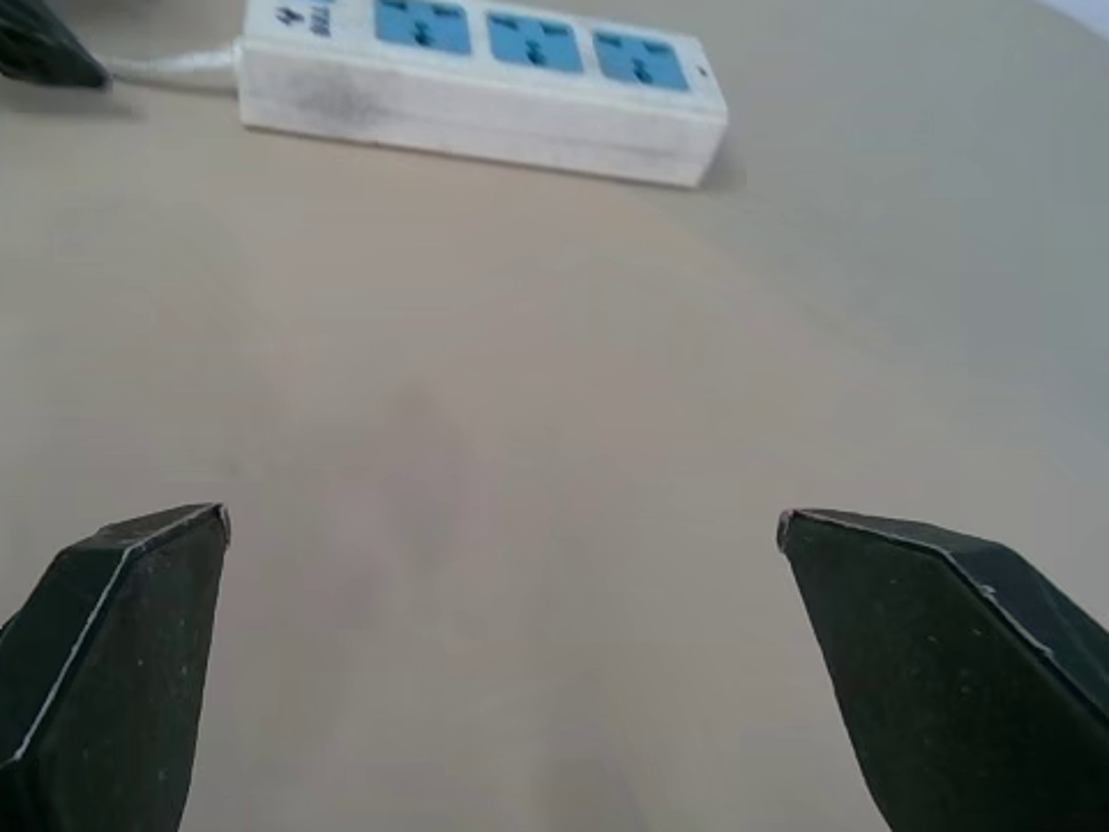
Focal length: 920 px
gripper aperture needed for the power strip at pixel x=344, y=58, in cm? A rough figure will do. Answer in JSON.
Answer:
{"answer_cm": 6}
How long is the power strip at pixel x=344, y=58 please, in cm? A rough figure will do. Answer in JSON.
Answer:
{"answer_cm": 17}
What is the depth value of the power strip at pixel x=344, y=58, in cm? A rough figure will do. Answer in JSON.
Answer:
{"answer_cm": 30}
